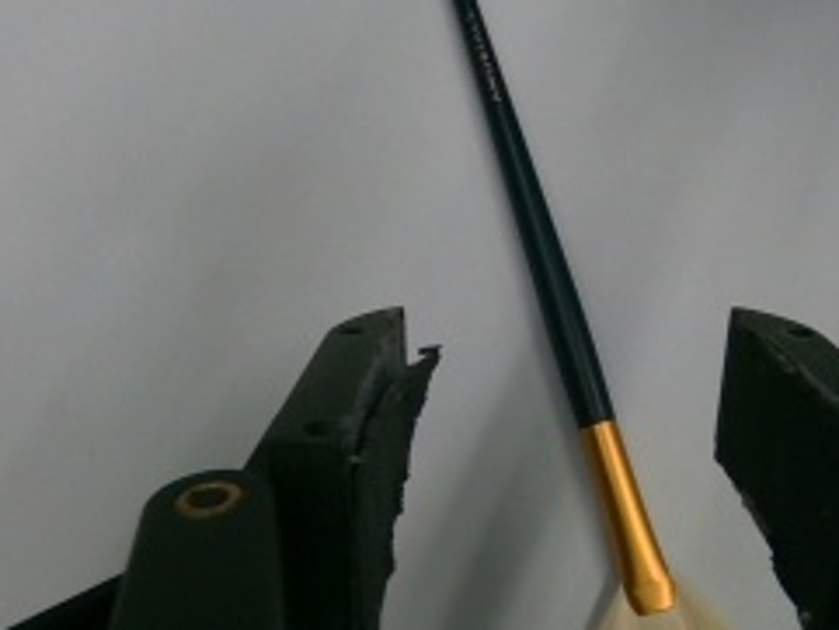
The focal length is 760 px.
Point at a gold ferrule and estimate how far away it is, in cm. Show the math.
Location: (645, 583)
Endpoints: (591, 425), (656, 609)
Apparent span = √((656 - 591)² + (609 - 425)²) = 195 px
True span ≈ 3.5 cm
Depth = focal length × true span / apparent span = 760 × 3.5 / 195 = 13.6 cm
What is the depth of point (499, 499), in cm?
14.3
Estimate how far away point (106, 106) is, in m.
0.157
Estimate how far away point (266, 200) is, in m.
0.155
